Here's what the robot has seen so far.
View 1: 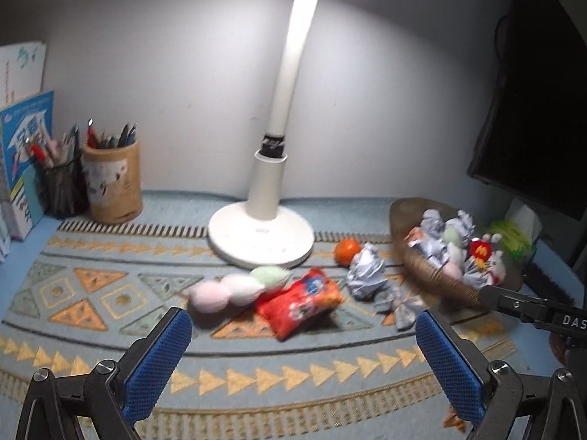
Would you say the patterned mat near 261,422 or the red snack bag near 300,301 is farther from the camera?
the red snack bag
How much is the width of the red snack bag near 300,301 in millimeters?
45 millimeters
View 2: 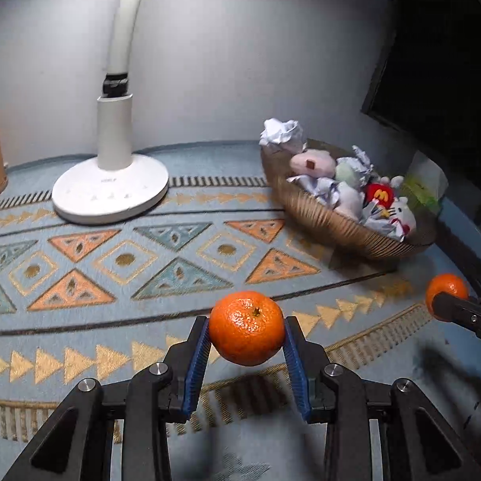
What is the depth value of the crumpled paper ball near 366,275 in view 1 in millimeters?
319 millimeters
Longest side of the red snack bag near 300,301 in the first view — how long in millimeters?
84 millimeters
